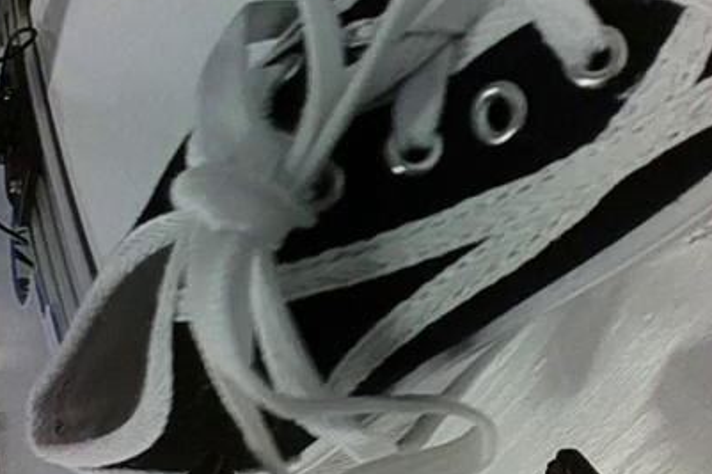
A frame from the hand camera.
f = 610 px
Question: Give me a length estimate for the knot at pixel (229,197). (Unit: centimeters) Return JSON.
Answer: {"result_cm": 2.0}

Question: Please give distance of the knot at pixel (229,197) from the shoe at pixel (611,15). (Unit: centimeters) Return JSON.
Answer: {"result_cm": 5.5}

